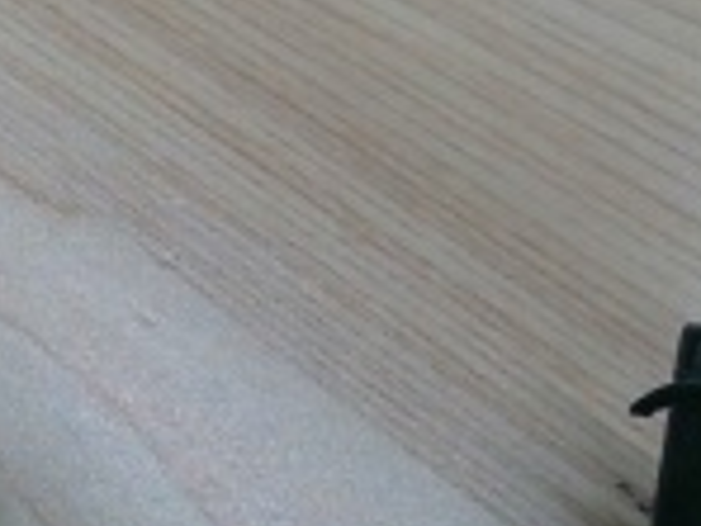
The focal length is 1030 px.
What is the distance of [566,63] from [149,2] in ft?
0.186

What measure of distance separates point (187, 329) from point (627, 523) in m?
0.051

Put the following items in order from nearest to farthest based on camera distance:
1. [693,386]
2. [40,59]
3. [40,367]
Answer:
[693,386] → [40,367] → [40,59]

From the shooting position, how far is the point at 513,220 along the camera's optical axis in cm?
12.7

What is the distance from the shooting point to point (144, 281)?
117 millimetres

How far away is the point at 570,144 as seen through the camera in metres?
0.134

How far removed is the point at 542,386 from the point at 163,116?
2.26 inches

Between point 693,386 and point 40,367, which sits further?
point 40,367

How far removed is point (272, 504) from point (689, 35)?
0.088 meters

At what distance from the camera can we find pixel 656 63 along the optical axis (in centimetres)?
14.4

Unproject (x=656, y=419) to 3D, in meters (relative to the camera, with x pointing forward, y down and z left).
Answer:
(0.114, 0.017, -0.032)

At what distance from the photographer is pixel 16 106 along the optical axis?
0.130m

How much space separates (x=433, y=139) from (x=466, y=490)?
47 millimetres

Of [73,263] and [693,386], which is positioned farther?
[73,263]

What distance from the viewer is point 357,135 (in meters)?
0.132

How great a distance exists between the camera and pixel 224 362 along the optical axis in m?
0.112

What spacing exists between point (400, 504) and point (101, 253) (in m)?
0.045

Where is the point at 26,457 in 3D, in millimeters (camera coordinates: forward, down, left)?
(104, 20, 34)

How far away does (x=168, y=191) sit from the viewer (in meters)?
0.125

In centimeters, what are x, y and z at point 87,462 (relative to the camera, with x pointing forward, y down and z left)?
(10.4, 2.1, 2.8)

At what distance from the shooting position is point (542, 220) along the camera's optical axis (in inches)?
5.02

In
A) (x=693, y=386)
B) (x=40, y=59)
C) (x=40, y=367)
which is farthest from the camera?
(x=40, y=59)

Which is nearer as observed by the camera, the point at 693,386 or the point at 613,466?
the point at 693,386
